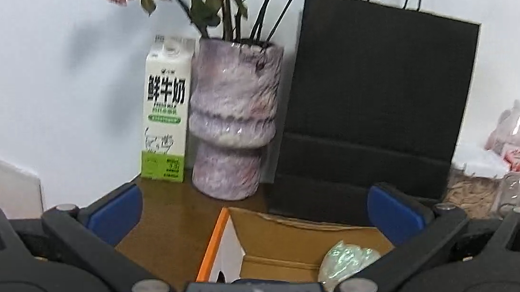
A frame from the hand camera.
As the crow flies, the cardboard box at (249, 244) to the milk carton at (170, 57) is 29.9 centimetres.
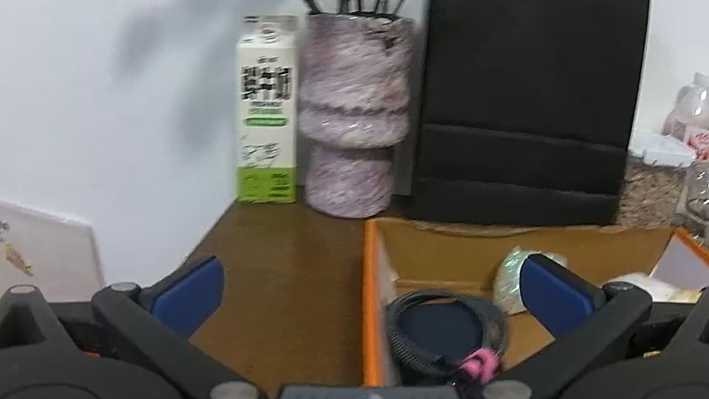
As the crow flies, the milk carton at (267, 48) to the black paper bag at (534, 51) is 30.6 centimetres.
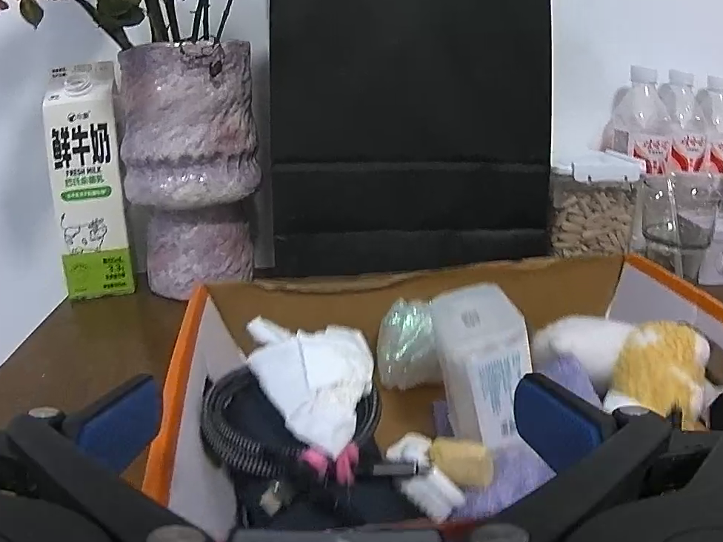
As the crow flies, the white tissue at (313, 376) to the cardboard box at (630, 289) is 28.1 centimetres.
